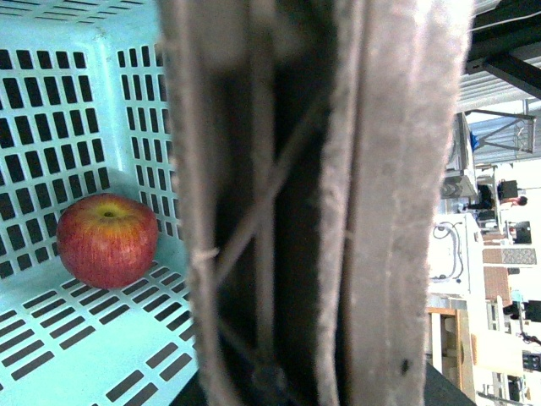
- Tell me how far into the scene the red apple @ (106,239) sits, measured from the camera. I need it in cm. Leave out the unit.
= 25.5
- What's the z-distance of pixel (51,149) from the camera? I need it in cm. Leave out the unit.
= 26.6
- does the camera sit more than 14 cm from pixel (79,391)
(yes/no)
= yes
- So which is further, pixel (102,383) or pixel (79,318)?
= pixel (79,318)
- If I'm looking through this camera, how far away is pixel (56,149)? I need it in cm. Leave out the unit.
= 26.8
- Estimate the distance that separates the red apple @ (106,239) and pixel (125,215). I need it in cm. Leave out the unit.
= 2.6
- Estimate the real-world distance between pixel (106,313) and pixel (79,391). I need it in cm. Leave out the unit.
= 6.5
